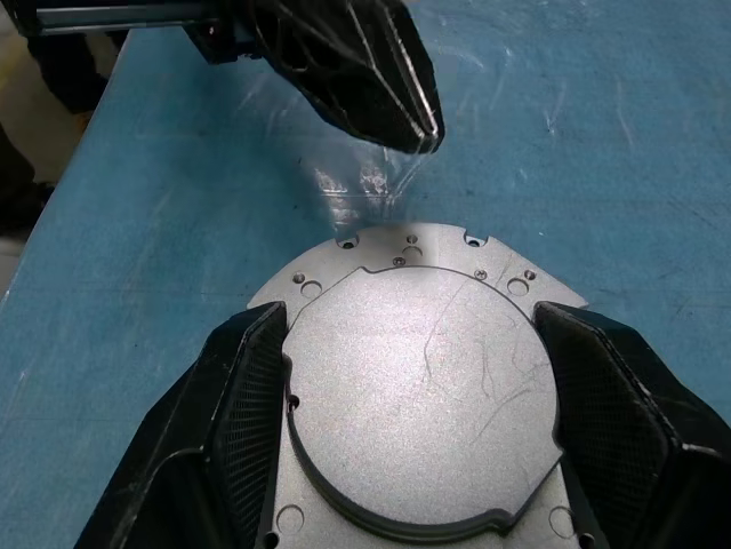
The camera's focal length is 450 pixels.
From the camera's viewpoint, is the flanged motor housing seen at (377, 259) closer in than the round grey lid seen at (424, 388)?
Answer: no
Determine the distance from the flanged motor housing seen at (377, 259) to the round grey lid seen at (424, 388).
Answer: roughly 35 millimetres
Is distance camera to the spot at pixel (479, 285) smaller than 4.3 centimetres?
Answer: no
